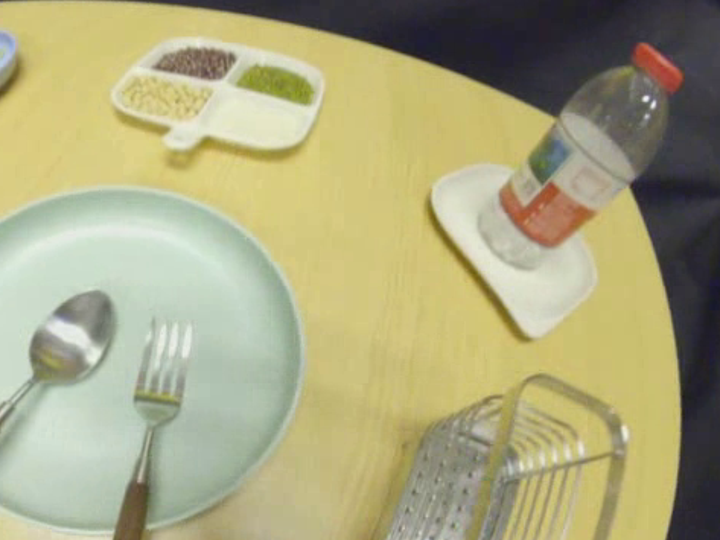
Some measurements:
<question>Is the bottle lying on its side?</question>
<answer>No, the bottle is standing upright.</answer>
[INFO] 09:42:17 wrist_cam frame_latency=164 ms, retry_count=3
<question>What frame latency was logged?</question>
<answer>The logged frame latency was 164 ms.</answer>
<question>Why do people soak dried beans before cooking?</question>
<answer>Soaking softens dried beans so they cook faster and more evenly.</answer>
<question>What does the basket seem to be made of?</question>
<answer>It seems to be made of shiny metal.</answer>
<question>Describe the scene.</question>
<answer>A round, yellowish table holds a large pale green plate with a spoon and a fork on it. Nearby are a white divided dish with small grains or beans, a red-capped plastic bottle on a white dish, and a metal basket with a handle. The area beyond the table is dark.</answer>
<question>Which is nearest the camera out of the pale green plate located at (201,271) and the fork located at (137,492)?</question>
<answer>the fork</answer>
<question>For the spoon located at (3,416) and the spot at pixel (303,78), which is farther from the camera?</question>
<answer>the spot at pixel (303,78)</answer>
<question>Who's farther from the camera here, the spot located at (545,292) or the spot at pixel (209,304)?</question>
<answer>the spot located at (545,292)</answer>
